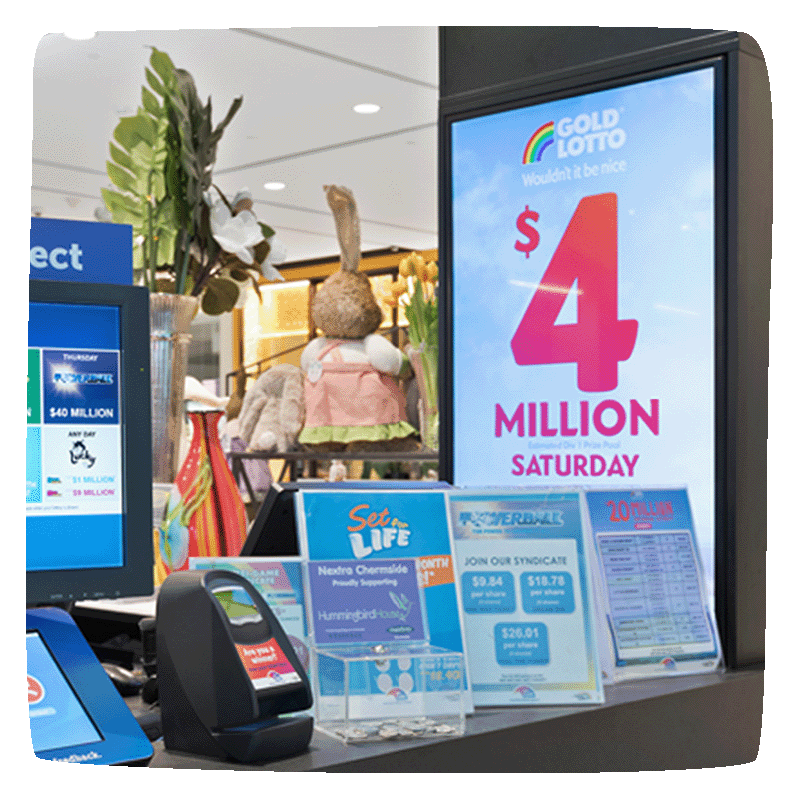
[INFO] the plush rabbit figure near <352, 358> depth from viewpoint: 3.87 m
[INFO] closer one (the spot at <692, 399>, the barcode ticket scanner): the barcode ticket scanner
[INFO] the spot at <109, 565> observed depth: 1.61 m
[INFO] the blue computer monitor near <88, 444> vs the vase near <168, 376> nearer camera: the blue computer monitor
